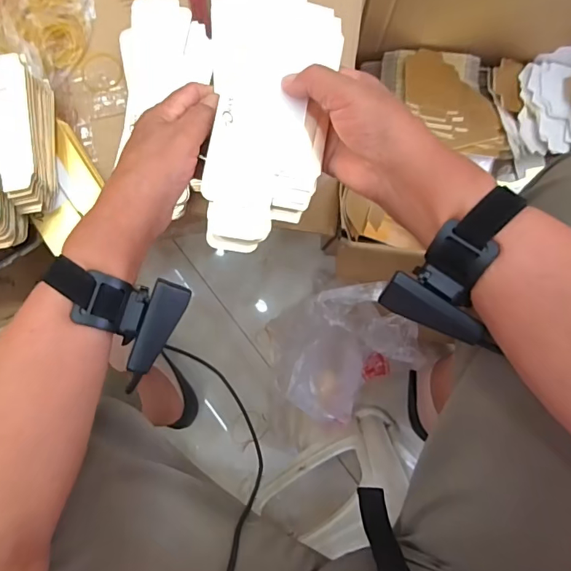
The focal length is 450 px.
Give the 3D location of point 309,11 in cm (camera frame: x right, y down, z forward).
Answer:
(1.9, -21.8, 34.1)

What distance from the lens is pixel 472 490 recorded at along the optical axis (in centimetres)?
37.2

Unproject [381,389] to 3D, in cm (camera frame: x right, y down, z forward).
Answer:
(15.7, 17.0, 77.9)

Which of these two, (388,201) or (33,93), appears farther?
(33,93)

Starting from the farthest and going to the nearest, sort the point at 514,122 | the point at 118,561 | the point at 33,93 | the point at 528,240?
1. the point at 514,122
2. the point at 33,93
3. the point at 118,561
4. the point at 528,240

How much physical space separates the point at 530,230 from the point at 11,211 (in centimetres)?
43.7

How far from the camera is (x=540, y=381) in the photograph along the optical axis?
0.941ft

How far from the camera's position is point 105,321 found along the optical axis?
0.301 m

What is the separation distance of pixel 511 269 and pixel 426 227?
0.187 feet

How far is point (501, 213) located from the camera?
0.285 metres

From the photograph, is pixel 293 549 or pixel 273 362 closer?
pixel 293 549

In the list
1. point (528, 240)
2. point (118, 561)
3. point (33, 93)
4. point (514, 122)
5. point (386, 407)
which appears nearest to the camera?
point (528, 240)

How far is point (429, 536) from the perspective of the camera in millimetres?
412

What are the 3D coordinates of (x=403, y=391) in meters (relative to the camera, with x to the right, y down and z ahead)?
(0.186, 0.166, 0.755)

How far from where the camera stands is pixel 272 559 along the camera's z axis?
419mm

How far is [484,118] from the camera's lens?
645 millimetres

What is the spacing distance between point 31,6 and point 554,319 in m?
0.554

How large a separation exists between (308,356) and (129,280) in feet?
1.121

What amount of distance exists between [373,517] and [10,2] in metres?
0.639

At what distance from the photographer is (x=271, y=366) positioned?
0.775m

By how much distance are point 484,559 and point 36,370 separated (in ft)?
1.125

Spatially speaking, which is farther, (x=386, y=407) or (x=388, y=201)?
(x=386, y=407)

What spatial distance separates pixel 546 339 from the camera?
27.6 cm
